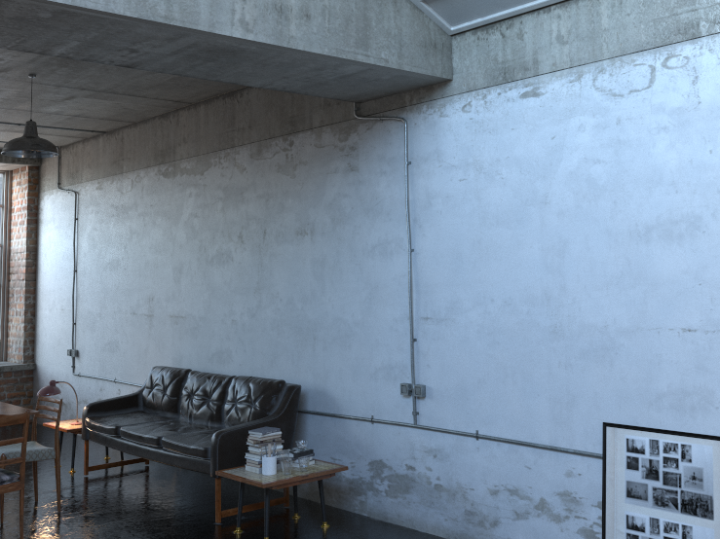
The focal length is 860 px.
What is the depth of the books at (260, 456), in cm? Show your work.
Opposite edges: (245, 456), (276, 455)
Real span ~ 24.4 cm
Span in the image = sqrt((276 - 245)**2 + (456 - 455)**2) = 31 px
Depth = focal length * real span / span in the image = 860 * 24.4 / 31 = 676.9 cm
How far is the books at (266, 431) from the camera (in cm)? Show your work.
Opposite edges: (248, 432), (281, 431)
Real span ~ 25.8 cm
Span in the image = sqrt((281 - 248)**2 + (432 - 431)**2) = 33 px
Depth = focal length * real span / span in the image = 860 * 25.8 / 33 = 672.4 cm
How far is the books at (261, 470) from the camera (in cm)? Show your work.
Opposite edges: (244, 467), (276, 471)
Real span ~ 25.3 cm
Span in the image = sqrt((276 - 244)**2 + (471 - 467)**2) = 32 px
Depth = focal length * real span / span in the image = 860 * 25.3 / 32 = 679.9 cm
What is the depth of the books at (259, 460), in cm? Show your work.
Opposite edges: (245, 458), (278, 460)
Real span ~ 26.1 cm
Span in the image = sqrt((278 - 245)**2 + (460 - 458)**2) = 33 px
Depth = focal length * real span / span in the image = 860 * 26.1 / 33 = 680.2 cm
